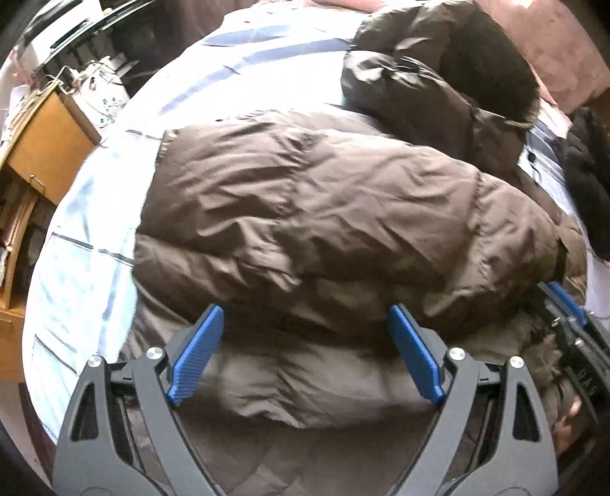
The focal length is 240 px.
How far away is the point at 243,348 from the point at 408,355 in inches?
4.02

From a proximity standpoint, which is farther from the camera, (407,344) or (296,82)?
(296,82)

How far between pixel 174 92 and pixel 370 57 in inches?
11.57

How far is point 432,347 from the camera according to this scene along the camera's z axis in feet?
0.253

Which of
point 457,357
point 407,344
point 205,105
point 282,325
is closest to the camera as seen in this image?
point 457,357

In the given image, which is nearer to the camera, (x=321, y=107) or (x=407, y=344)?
(x=407, y=344)

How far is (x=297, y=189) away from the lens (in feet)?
0.406

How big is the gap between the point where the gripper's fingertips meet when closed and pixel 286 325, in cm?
2.0

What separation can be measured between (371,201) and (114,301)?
0.242 m

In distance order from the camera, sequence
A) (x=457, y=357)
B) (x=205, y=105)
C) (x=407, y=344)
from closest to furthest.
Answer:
(x=457, y=357) < (x=407, y=344) < (x=205, y=105)

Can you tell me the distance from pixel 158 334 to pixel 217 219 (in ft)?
0.293

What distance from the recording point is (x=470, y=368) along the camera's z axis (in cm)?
5.8

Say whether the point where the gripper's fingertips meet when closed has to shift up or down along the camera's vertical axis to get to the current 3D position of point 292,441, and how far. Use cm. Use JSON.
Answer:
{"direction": "down", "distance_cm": 11.1}

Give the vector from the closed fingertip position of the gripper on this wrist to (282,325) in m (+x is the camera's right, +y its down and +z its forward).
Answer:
(-0.014, 0.016, 0.007)

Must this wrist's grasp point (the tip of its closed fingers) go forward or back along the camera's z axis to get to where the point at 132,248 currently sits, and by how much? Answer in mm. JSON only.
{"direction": "forward", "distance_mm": 63}

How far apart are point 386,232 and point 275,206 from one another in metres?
0.059

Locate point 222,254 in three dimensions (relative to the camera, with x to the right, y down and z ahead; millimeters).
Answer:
(-48, 6, 130)

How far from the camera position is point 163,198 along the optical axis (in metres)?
0.140

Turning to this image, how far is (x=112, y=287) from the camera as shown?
0.576 feet

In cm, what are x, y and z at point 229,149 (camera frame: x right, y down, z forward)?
(-4.9, -6.1, 13.8)

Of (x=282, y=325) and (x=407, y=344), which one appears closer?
(x=407, y=344)

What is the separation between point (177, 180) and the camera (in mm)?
139

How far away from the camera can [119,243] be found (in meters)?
0.195

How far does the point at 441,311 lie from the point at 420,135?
18.3cm

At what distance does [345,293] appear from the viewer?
4.78 inches

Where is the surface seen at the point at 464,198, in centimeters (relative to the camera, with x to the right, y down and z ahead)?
(9.4, -2.6, 11.4)

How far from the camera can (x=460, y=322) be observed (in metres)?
0.124
